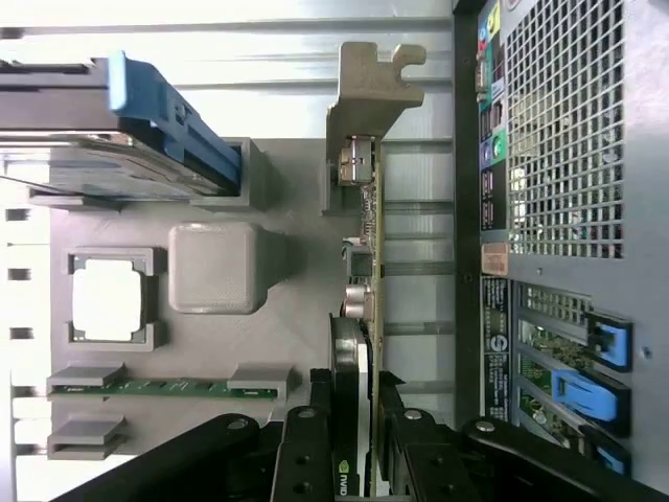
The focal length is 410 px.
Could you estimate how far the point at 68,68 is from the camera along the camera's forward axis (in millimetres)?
117

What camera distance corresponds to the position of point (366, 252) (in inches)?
5.61

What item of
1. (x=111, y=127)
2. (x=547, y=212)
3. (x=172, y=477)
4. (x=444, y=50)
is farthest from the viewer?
(x=444, y=50)

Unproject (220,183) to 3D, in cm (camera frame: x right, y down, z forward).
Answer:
(-5.8, -3.7, 21.1)

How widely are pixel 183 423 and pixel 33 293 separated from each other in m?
0.135

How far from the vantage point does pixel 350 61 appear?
0.112 m

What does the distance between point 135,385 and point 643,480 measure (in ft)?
0.840

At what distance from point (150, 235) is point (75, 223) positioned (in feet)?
0.166

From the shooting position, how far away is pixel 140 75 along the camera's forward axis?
0.114 meters

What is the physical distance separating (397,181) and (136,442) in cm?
24.7

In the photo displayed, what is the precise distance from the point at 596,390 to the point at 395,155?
0.185 m

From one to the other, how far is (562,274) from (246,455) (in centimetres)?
14.0

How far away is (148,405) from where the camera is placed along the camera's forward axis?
0.889 ft

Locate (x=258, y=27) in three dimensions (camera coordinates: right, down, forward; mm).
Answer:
(-50, -152, 273)

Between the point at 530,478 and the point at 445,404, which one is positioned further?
the point at 445,404

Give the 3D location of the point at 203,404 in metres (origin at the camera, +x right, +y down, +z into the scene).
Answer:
(-0.086, 0.098, 0.270)

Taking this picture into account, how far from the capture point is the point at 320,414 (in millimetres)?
106

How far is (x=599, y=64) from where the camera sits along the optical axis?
5.53 inches

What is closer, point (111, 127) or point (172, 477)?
point (172, 477)

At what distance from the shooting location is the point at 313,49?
27.3 centimetres

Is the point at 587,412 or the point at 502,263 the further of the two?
the point at 502,263

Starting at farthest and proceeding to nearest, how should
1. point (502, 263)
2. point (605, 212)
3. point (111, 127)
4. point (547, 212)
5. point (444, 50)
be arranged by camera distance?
1. point (444, 50)
2. point (502, 263)
3. point (547, 212)
4. point (605, 212)
5. point (111, 127)

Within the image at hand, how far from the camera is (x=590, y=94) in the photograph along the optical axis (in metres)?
0.146
